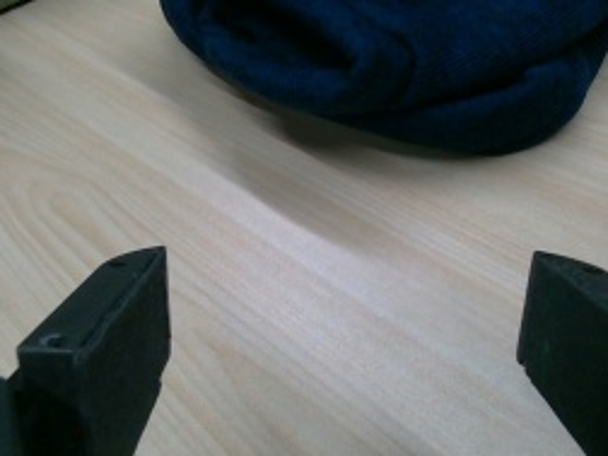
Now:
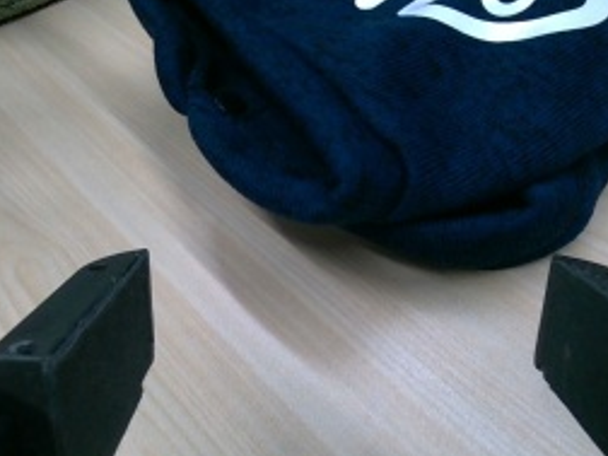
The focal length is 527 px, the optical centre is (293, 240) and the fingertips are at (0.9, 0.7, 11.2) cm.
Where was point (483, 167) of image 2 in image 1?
[483, 51]
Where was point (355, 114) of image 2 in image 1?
[362, 14]
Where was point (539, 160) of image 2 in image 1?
[531, 43]
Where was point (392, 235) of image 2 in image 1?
[405, 121]
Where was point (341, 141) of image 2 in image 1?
[353, 28]
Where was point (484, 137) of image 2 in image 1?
[480, 28]
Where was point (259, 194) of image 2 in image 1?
[281, 88]
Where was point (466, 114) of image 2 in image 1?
[461, 14]
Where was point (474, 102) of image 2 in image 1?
[467, 4]
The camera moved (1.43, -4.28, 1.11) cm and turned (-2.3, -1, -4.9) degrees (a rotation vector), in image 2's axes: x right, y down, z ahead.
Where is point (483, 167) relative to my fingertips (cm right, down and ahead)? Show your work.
Same point in image 1: (483, 51)
Lens distortion: small
Corrected for the turn = (483, 51) rotated by (2.3, 1, 4.9) degrees = (513, 43)
Disparity in y = 43 - 167 = -124 px
Pixels from centre = 43 - 240 = -197 px
Depth = (focal length * move down - pixels from centre * move ahead) / disparity = (527 * (-4.28) - (-197) * 1.11) / (-124) = (-2255.56 - (-218.67)) / (-124) = -2036.89 / (-124) = 16.4 cm
Right of the camera = (x - centre x) * depth / focal length = (483 - 293) * 16.4 / 527 = 5.9 cm
Down from the camera = (y - centre y) * depth / focal length = (167 - 240) * 16.4 / 527 = -2.3 cm
From the fingertips = (right, down, depth) - fingertips = (5.9, -2.3, 16.4) - (0.9, 0.7, 11.2) = (5.0, -3.0, 5.2) cm
Is that point where the fingertips would close? no
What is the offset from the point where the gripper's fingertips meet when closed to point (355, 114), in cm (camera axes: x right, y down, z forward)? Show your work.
Same point in image 1: (362, 14)
Lens distortion: small
Corrected for the turn = (362, 14) rotated by (2.3, 1, 4.9) degrees = (393, -5)
Disparity in y = -5 - 114 = -119 px
Pixels from centre = -5 - 240 = -245 px
Depth = (focal length * move down - pixels from centre * move ahead) / disparity = (527 * (-4.28) - (-245) * 1.11) / (-119) = (-2255.56 - (-271.95)) / (-119) = -1983.61 / (-119) = 16.7 cm
Right of the camera = (x - centre x) * depth / focal length = (355 - 293) * 16.7 / 527 = 2.0 cm
Down from the camera = (y - centre y) * depth / focal length = (114 - 240) * 16.7 / 527 = -4.0 cm
From the fingertips = (right, down, depth) - fingertips = (2.0, -4.0, 16.7) - (0.9, 0.7, 11.2) = (1.1, -4.7, 5.5) cm
Is that point where the fingertips would close? no
